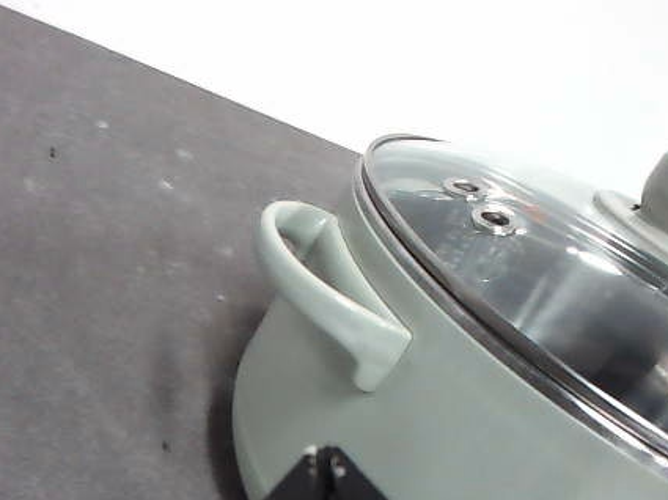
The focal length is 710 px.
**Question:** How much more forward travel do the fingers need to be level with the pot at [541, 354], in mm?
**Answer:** 62 millimetres

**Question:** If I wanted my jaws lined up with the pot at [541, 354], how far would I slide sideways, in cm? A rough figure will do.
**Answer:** 6 centimetres right

